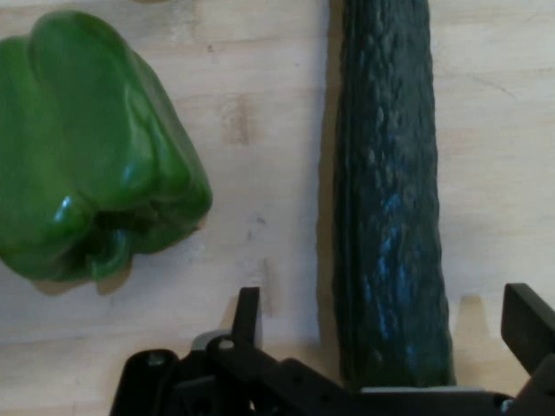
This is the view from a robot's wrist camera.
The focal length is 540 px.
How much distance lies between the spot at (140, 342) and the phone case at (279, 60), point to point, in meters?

not in view

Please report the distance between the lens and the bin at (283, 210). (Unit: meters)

not in view

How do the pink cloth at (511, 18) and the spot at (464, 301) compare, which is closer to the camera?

pink cloth not found

